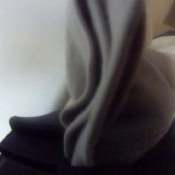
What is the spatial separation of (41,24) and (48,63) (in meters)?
0.199

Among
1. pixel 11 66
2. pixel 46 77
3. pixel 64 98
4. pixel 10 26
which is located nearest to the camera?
pixel 10 26

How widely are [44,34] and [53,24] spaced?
2.33 inches

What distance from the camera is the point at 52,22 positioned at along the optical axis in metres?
0.397

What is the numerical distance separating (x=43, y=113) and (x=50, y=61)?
39.2cm

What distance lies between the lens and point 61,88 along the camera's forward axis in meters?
0.670

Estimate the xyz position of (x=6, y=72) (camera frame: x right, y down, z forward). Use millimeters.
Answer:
(-382, -58, 413)

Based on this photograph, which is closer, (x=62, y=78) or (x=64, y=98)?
(x=62, y=78)

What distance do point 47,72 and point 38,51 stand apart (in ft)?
0.441

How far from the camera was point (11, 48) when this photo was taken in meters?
0.370

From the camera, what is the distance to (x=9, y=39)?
0.339 metres

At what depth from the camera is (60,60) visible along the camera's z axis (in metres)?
0.543

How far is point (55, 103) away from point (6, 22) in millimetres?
565

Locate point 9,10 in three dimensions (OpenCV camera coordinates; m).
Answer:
(-0.304, -0.271, 0.265)

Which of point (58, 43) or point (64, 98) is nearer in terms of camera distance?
point (58, 43)

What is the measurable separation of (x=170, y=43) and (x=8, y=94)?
69.0 cm

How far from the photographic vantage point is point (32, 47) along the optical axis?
16.56 inches

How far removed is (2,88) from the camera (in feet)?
1.481

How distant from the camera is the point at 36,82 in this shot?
0.545 metres

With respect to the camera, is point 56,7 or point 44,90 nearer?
point 56,7

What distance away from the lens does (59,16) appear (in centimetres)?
39.3

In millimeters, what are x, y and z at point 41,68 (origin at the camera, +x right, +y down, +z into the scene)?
(-228, -88, 513)

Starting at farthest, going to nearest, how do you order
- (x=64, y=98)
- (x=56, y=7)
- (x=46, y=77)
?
(x=64, y=98)
(x=46, y=77)
(x=56, y=7)
